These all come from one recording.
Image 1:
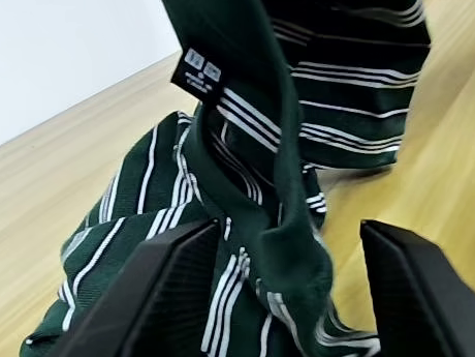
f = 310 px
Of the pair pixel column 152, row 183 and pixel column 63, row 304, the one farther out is pixel column 152, row 183.
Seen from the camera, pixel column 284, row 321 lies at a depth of 4.5 inches.
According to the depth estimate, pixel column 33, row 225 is 12.0 inches from the camera.
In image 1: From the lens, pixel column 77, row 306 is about 6.5 inches away.
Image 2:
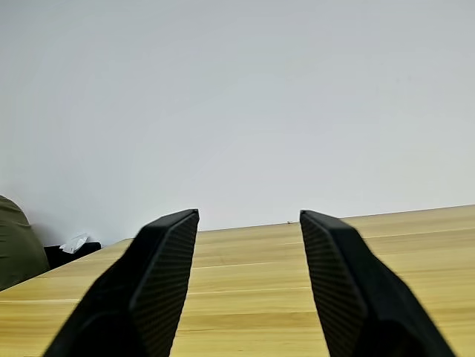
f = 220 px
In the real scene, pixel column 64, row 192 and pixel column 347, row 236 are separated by 41.6 inches, point to point.
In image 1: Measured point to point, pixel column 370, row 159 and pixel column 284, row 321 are 4.4 inches apart.
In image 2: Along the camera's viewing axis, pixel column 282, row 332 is 10.9 inches out.
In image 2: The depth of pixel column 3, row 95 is 32.3 inches.
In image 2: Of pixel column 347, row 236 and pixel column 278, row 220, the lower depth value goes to pixel column 347, row 236.
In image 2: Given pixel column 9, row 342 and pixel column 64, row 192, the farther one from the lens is pixel column 64, row 192.
